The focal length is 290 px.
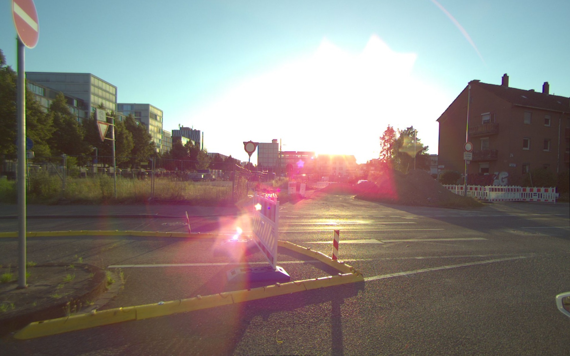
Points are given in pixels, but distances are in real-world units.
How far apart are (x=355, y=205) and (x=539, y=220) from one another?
299 inches

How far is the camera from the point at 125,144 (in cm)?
5416

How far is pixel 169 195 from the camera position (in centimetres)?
1325

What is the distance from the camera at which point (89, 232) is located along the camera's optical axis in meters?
6.84

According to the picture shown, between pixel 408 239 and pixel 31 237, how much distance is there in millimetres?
8474

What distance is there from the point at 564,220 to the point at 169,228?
14.1 meters

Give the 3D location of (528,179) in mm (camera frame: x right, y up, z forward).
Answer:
(23546, 114, 28522)

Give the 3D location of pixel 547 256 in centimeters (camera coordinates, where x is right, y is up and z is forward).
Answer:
(516, -146, 580)

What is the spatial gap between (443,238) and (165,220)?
7.78 meters

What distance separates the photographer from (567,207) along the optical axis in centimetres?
1548

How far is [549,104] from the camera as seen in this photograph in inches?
1359

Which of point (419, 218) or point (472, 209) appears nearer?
point (419, 218)

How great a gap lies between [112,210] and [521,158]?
39.2 metres

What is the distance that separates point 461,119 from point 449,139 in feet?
9.20

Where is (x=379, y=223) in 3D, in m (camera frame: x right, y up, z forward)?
(3.00, -1.35, 9.55)

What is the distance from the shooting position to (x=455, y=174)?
3265cm

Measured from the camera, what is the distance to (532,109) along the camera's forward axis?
108 ft

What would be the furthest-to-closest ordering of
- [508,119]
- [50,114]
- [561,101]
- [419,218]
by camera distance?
[561,101] > [50,114] > [508,119] > [419,218]

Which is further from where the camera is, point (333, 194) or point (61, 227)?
point (333, 194)

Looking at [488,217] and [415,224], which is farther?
[488,217]

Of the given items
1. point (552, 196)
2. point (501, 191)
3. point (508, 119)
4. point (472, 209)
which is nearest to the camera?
point (472, 209)

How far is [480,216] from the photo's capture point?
1191cm

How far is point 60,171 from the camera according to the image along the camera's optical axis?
13.8 m
